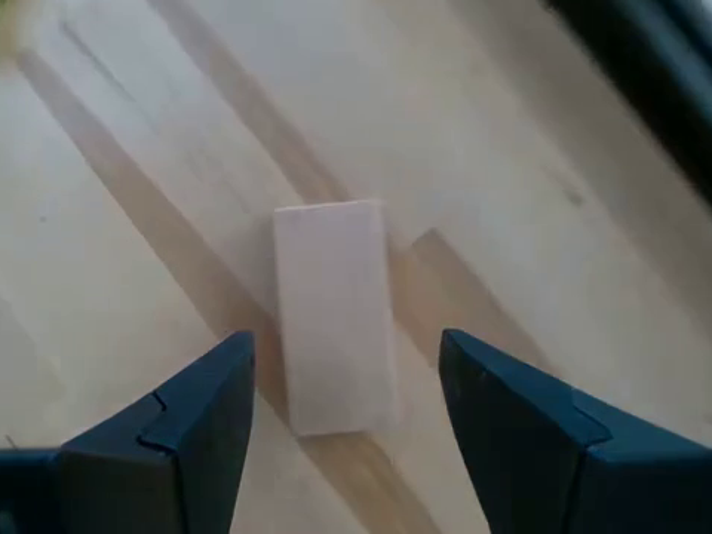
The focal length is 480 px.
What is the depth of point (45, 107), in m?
0.140
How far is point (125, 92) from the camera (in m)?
0.141
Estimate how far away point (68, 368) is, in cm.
13.9
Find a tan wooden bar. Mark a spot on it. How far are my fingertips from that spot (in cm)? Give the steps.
Where the fingertips would meet: at (353, 349), depth ≈ 10.9 cm
Tan wooden bar: at (334, 321), depth ≈ 14.1 cm
Ahead = object depth − fingertip depth = 14.1 − 10.9 = 3.2 cm
Right of the fingertips ≈ -0.2 cm
Down from the fingertips ≈ -0.3 cm
Distance = √(ahead² + right² + down²) = √(3.2² + (-0.2)² + (-0.3)²) = 3.2 cm
